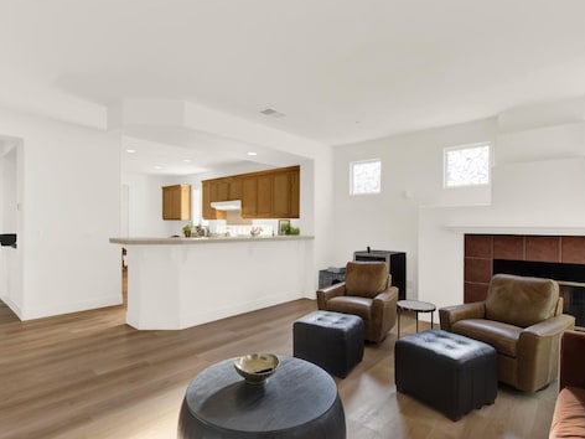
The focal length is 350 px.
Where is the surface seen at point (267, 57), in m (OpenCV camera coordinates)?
(-0.23, -1.41, 3.06)

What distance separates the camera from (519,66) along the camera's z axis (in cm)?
331

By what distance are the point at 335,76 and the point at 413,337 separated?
2510 mm

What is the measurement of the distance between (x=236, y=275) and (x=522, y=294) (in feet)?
11.2

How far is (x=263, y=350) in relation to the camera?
357 centimetres

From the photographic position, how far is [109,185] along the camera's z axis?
17.2ft

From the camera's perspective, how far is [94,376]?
2865 mm

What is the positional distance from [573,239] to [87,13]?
16.7 ft

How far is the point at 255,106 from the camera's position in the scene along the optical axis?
4231mm

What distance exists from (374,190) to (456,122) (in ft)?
5.26

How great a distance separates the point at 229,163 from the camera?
788 cm

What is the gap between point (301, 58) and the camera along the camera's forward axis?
3.10m

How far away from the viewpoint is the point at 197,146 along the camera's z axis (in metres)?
4.89

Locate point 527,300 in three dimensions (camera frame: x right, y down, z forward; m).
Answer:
(2.04, 0.71, 3.10)

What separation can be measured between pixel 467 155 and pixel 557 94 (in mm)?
1284

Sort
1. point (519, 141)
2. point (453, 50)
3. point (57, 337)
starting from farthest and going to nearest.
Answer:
point (519, 141) → point (57, 337) → point (453, 50)

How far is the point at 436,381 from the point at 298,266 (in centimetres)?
379

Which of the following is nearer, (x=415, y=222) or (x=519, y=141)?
(x=519, y=141)

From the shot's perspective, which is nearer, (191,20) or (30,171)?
(191,20)

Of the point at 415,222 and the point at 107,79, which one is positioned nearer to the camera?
the point at 107,79

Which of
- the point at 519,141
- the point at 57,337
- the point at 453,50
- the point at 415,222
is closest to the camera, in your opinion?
the point at 453,50

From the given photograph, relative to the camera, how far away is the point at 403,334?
13.7ft

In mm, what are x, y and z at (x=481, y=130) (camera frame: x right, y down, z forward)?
(2577, -1207, 4914)
